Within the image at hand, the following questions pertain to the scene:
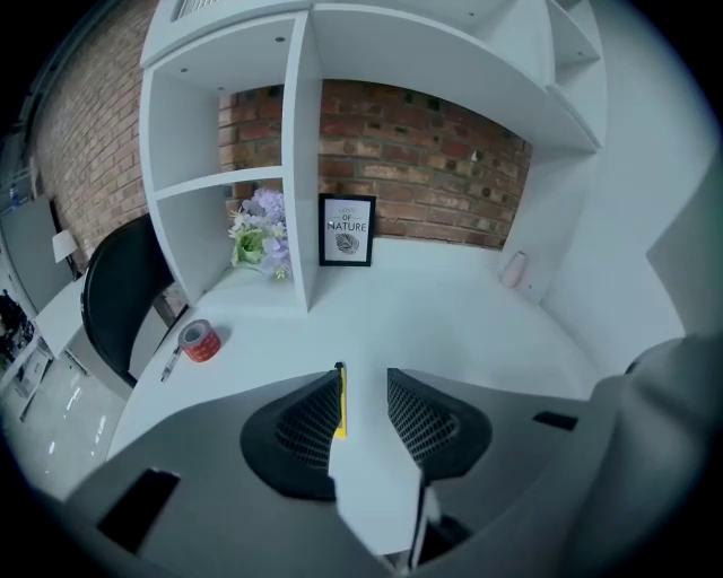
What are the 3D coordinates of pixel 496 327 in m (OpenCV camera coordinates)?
(0.308, 0.100, 0.327)

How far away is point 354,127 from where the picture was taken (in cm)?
36.6

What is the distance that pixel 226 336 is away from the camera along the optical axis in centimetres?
25.5

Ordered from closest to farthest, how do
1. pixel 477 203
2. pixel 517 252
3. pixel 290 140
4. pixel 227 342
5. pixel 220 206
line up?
pixel 290 140, pixel 227 342, pixel 220 206, pixel 517 252, pixel 477 203

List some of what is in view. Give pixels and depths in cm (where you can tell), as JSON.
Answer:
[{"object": "red tape roll", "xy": [200, 341]}, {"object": "pink bottle", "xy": [513, 268], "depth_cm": 45.3}, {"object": "pen", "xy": [172, 361]}]

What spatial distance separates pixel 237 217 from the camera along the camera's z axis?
0.210 metres

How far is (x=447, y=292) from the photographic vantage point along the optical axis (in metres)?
0.422

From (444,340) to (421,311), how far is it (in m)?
0.084

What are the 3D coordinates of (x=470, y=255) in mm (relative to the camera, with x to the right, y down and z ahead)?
(384, -105, 544)

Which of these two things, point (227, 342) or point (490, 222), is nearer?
point (227, 342)

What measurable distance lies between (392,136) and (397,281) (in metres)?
0.420

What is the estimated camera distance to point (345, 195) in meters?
0.420

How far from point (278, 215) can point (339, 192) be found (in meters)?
0.306

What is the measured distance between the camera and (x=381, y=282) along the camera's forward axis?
438 mm

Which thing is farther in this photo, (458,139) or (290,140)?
(458,139)

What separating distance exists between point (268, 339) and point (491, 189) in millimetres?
802

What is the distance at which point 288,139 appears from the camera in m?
0.166

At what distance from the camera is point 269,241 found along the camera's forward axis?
0.237 meters
